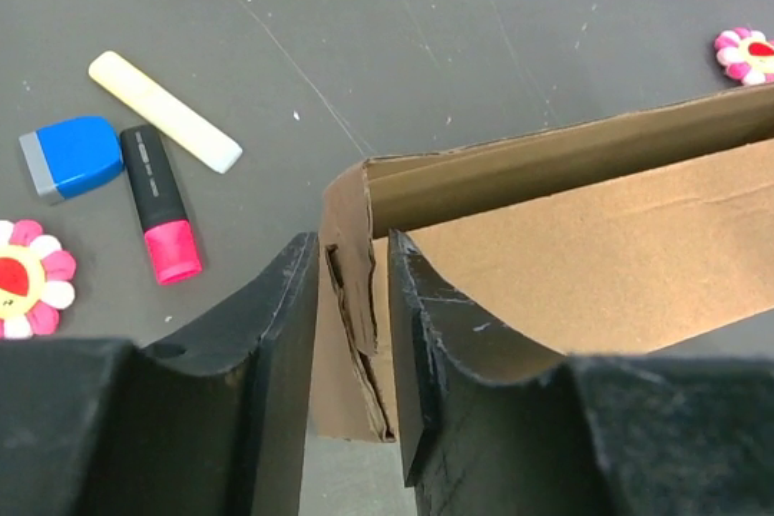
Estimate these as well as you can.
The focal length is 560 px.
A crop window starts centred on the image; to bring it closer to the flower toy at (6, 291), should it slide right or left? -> left
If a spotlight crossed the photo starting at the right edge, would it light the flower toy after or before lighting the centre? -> after
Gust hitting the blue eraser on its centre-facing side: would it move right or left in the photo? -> left
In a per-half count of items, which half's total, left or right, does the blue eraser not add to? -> right
